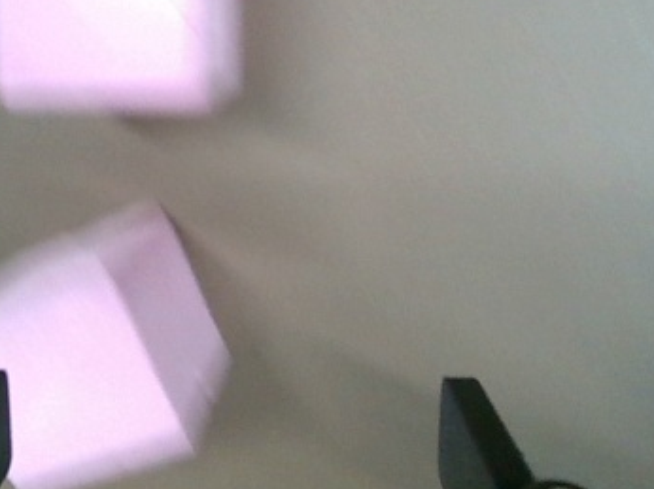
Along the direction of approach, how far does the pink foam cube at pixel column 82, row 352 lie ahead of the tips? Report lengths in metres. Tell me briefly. Close to 0.050 m.
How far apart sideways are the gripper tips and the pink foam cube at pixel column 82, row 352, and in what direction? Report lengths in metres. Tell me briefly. 0.046 m to the left, approximately.
